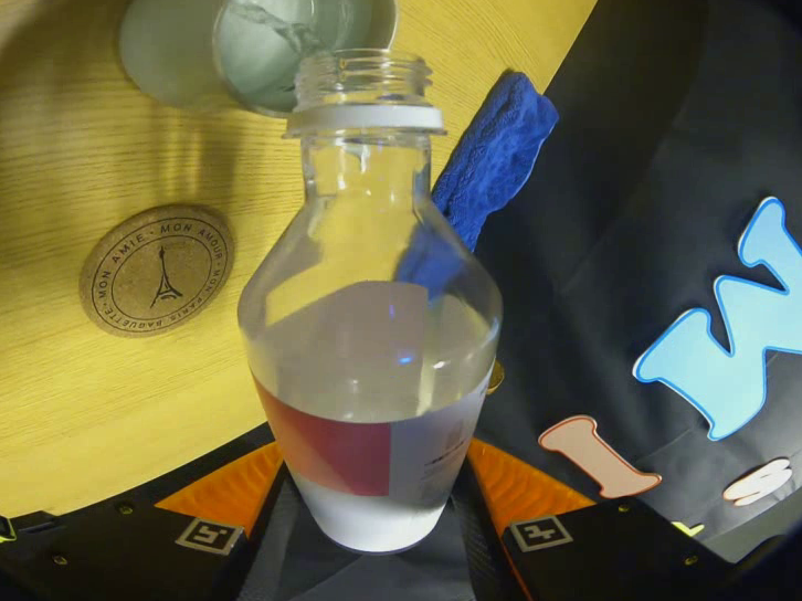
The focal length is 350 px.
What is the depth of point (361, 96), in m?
0.062
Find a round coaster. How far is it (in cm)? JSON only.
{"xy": [157, 263], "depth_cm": 19.1}
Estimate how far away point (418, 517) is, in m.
0.103
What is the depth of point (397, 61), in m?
0.059
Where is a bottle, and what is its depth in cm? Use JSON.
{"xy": [368, 302], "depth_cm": 6.8}
